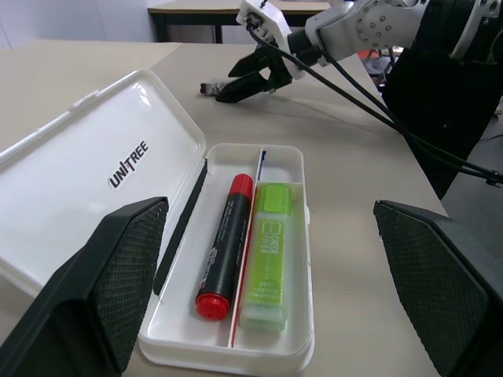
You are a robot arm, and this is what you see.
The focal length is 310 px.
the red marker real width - 1.7cm.
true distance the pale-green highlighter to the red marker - 2.5cm.
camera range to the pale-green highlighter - 17.1cm.
